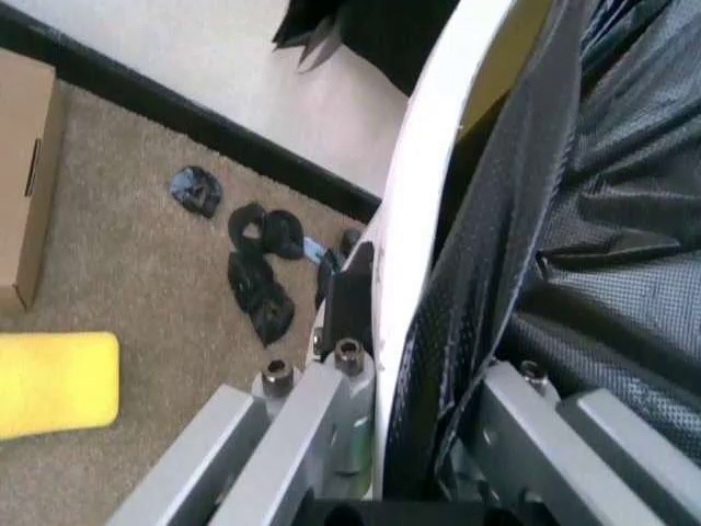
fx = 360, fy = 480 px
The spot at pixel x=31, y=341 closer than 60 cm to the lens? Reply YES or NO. YES.
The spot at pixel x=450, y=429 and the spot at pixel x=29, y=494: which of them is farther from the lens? That's the spot at pixel x=29, y=494.
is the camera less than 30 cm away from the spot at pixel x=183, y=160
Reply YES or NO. NO.
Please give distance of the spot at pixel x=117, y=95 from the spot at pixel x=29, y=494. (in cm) Around 31.0 cm.
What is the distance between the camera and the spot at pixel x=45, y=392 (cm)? Estimated at 30.3 cm.
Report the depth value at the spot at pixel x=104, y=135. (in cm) The camera is 42.5 cm from the spot at pixel x=104, y=135.
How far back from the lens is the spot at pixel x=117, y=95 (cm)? About 40.7 cm.
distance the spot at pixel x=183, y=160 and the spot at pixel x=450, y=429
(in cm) About 47.5 cm apart.
